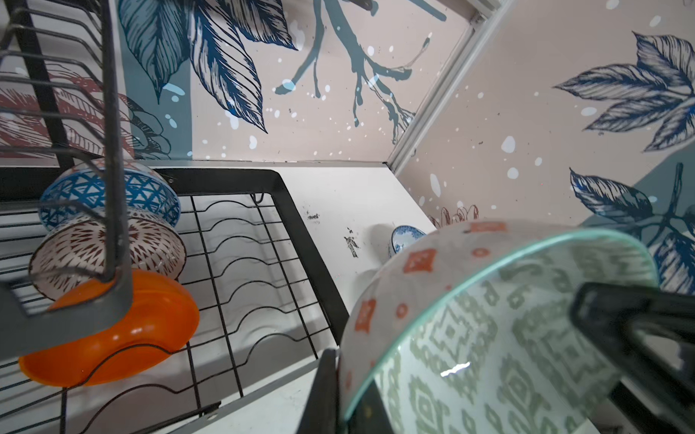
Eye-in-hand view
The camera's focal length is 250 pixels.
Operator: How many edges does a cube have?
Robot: A cube has 12 edges.
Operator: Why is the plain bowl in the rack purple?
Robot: It isn't purple; the plain bowl in the rack is orange.
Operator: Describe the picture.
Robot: A gripper holds a patterned bowl near a wire rack with other bowls in it, in front of walls decorated with leaves.
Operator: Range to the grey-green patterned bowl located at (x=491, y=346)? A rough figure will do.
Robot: 13 cm
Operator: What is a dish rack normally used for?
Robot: It holds dishes upright or apart so they can drain and dry.
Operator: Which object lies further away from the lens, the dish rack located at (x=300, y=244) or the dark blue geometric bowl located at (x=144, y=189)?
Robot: The dish rack
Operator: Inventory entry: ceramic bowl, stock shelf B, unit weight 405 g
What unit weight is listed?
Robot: The listed unit weight is 405 g.
